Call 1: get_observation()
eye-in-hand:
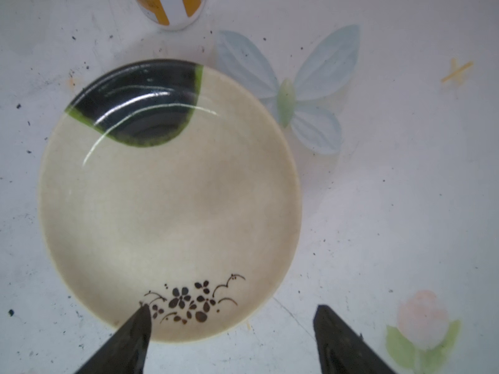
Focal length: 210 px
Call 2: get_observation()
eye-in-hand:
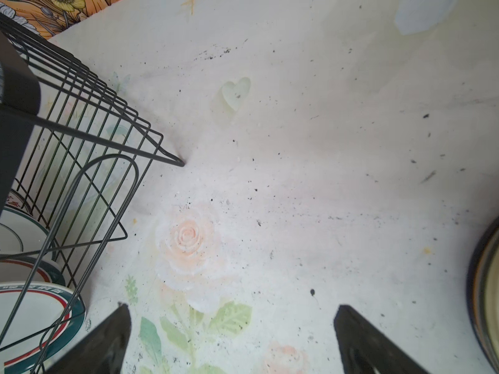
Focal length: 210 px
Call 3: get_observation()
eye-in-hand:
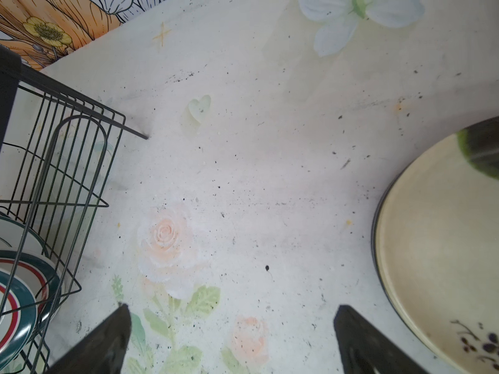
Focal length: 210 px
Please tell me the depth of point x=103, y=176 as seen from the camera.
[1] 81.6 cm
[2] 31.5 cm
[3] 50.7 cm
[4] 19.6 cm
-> [2] 31.5 cm
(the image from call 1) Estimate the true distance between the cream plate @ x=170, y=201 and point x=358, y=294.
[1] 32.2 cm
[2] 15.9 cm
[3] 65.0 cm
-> [2] 15.9 cm
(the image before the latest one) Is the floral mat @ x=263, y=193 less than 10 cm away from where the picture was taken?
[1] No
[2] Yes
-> [1] No
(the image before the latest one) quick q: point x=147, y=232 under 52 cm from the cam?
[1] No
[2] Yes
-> [2] Yes
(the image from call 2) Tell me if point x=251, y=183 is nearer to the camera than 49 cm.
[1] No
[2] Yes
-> [2] Yes
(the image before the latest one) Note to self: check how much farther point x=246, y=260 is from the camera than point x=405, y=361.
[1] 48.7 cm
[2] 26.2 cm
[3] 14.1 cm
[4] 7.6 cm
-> [3] 14.1 cm
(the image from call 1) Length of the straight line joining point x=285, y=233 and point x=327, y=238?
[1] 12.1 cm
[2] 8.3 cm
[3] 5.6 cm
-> [3] 5.6 cm
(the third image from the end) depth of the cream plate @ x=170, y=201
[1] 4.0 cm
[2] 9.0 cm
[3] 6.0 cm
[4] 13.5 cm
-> [4] 13.5 cm
